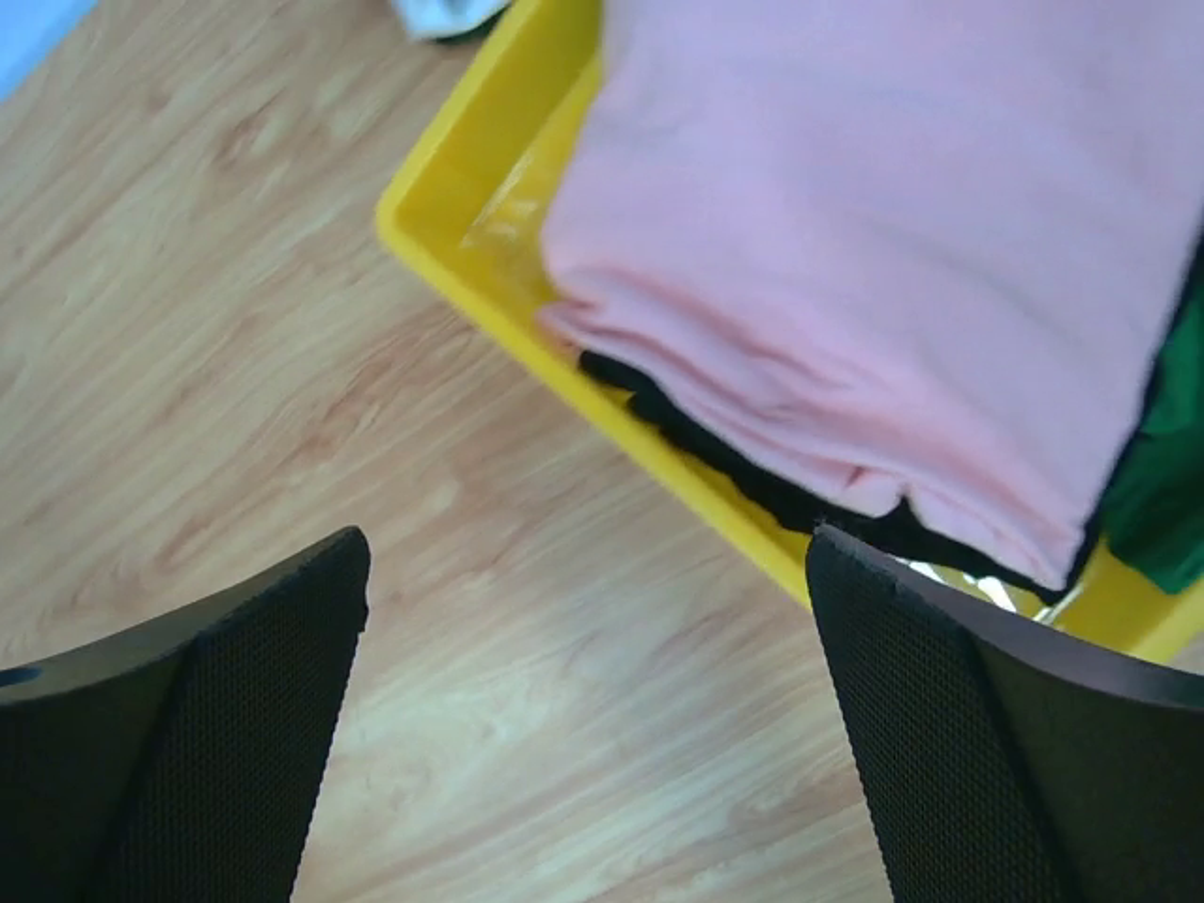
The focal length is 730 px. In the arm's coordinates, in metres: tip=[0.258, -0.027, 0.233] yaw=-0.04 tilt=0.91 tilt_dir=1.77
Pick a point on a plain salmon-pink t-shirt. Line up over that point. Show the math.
Plain salmon-pink t-shirt: at (885, 247)
Where the gripper would land: (703, 502)
Offset right in the picture ≈ 0.069 m
Offset up in the picture ≈ 0.096 m
Picture right, in the arm's axes = (cos(yaw), sin(yaw)) = (cos(-0.04), sin(-0.04)) = (0.999, -0.040)
Picture up, in the arm's axes = (-sin(yaw), cos(yaw)) = (0.040, 0.999)
Move = offset right * picture right + offset up * picture up = 0.069 * (0.999, -0.040) + 0.096 * (0.040, 0.999) = (0.073, 0.093) m
Goal = tip + move = (0.258, -0.027) + (0.073, 0.093) = (0.331, 0.066) m
Distance to move = sqrt(0.073^2 + 0.093^2) = 0.118 m
Lined up to begin with (within 0.02 m)? 0.118 >= 0.02, so no
